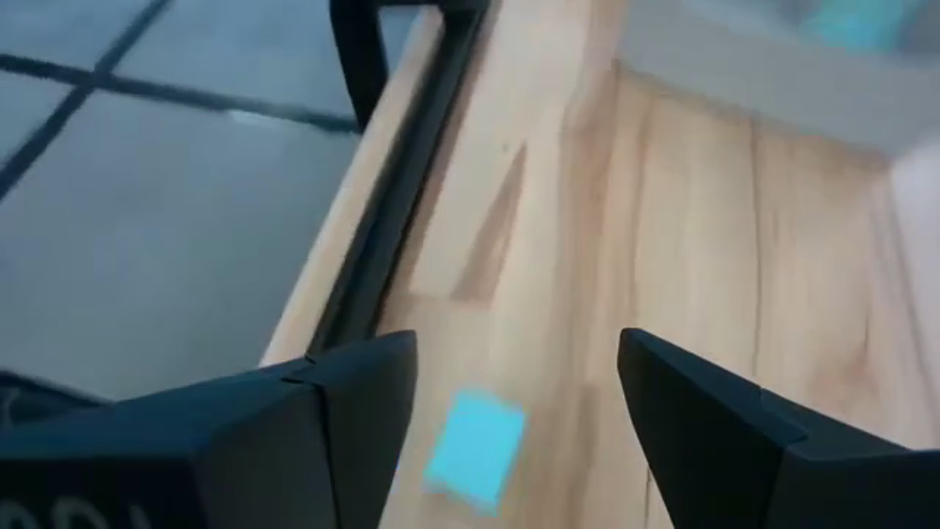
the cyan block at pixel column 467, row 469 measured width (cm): 3.0
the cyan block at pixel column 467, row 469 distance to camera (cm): 18.8
